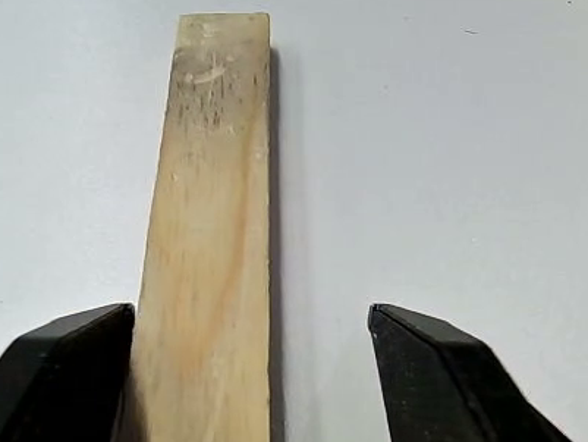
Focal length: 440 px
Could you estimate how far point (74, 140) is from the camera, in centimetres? about 12.6 centimetres
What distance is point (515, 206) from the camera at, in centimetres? about 11.9 centimetres
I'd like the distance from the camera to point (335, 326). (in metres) about 0.099 metres
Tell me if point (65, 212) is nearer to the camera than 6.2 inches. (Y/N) Y
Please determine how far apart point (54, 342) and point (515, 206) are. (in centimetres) about 11.0 centimetres
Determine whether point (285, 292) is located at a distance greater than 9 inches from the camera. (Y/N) N
